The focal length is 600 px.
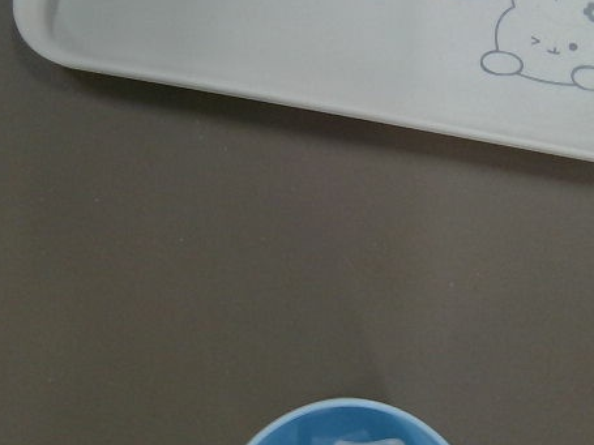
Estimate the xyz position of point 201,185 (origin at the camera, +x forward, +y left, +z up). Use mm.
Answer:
(273, 43, 17)

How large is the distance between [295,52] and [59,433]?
194mm

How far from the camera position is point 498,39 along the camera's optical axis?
27.4cm

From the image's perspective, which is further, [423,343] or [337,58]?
[337,58]

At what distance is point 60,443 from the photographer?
25.9 cm

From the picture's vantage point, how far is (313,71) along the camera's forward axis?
0.28 metres

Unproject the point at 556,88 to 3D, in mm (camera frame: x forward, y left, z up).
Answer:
(268, -119, 61)

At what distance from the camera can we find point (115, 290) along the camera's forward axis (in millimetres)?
267

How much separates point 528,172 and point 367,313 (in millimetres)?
95

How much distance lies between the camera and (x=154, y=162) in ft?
0.90

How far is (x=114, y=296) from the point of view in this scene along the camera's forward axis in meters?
0.27

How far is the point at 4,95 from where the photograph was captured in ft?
0.94

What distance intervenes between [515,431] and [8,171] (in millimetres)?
248

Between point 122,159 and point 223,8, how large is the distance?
86mm

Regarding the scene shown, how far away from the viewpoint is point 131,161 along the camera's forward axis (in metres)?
0.28

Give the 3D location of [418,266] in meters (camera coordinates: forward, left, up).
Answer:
(0.261, -0.053, -0.019)

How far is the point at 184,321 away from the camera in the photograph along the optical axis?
0.26 m

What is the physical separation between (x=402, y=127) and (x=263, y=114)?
0.06 metres

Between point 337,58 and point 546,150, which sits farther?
point 337,58

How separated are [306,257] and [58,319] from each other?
11.0 centimetres

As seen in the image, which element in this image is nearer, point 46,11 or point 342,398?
point 342,398
